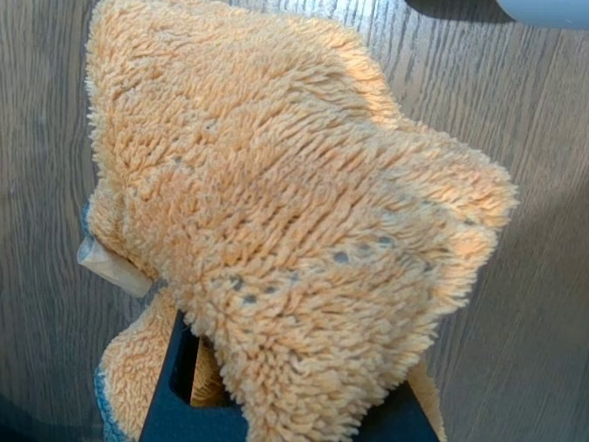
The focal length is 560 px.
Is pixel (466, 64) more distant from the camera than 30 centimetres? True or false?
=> true
